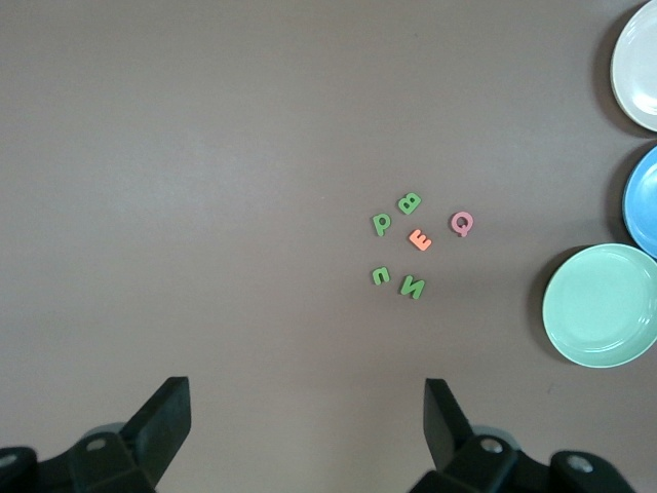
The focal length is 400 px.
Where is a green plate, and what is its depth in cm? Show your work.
Position in the image: (601, 295)
Edges: (600, 244), (600, 367)
Span in the image = 367 − 244 = 123 px
True span ≈ 19.9 cm
Distance from the camera = focal length × true span / span in the image = 400 × 19.9 / 123 = 64.7 cm
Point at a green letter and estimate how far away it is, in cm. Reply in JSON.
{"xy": [409, 287], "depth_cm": 62.9}
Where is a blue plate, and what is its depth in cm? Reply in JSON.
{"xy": [640, 200], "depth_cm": 61.2}
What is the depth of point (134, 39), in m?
0.584
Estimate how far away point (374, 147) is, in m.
0.607
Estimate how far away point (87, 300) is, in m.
0.632
